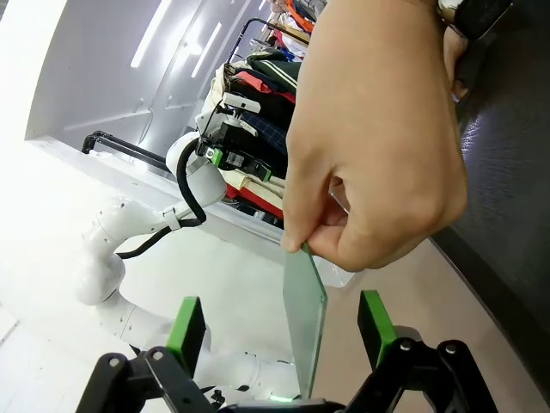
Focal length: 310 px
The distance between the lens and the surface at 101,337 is 7.2 feet.
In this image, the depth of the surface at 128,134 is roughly 11.3 feet.
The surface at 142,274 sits 6.3 feet from the camera.
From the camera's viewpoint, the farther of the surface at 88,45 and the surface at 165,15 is the surface at 165,15.
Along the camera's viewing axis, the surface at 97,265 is 2.2 feet out.
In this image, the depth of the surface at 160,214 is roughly 2.4 feet.
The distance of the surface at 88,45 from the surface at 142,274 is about 5.7 feet.
